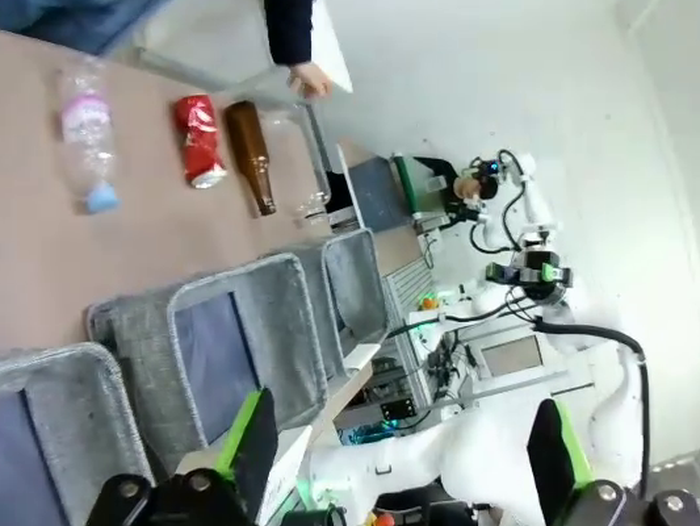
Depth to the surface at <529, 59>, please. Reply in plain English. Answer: 9.9 feet.
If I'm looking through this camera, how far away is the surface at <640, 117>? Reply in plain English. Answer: Depth: 9.2 feet.
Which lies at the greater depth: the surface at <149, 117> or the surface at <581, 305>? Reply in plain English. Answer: the surface at <581, 305>
